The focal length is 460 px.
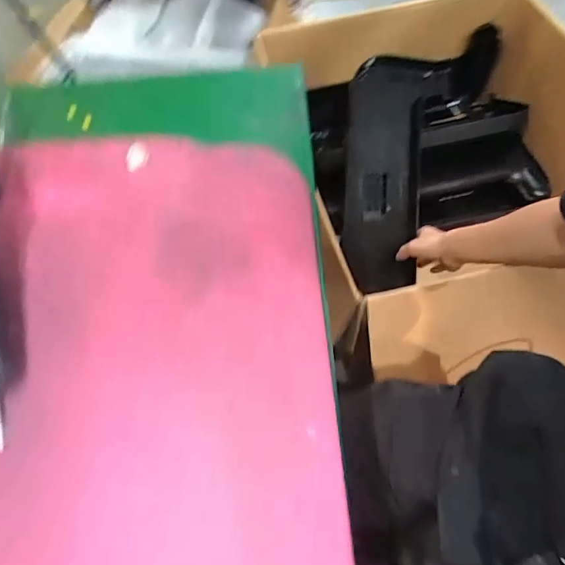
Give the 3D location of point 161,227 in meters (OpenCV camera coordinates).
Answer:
(-0.089, -0.041, 0.336)

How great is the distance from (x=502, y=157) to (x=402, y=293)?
496 mm

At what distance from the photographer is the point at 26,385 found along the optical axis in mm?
293

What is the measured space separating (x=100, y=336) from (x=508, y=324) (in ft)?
1.75

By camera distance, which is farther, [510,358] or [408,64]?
[408,64]

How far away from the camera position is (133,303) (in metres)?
0.31

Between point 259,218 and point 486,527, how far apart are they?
319 mm

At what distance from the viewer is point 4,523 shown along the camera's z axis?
0.26 metres

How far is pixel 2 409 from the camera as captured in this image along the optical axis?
0.28 metres

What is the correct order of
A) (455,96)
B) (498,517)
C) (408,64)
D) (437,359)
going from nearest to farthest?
(498,517) < (437,359) < (408,64) < (455,96)

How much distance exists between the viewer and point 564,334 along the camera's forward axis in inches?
24.86

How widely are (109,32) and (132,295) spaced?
1212mm

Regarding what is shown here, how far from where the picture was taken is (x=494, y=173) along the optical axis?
87.7cm

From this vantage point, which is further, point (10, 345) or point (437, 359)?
point (437, 359)

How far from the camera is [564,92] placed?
2.664 feet

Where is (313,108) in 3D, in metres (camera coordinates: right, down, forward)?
(0.067, -0.374, 0.959)

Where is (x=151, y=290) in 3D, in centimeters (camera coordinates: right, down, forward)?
(-9.0, 0.5, 31.6)

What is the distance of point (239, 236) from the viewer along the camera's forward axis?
338 millimetres

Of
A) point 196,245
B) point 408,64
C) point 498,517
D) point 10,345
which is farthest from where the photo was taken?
point 408,64

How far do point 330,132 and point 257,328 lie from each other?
794mm

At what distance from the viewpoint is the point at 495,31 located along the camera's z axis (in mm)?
873

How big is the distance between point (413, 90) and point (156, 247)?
72.7cm
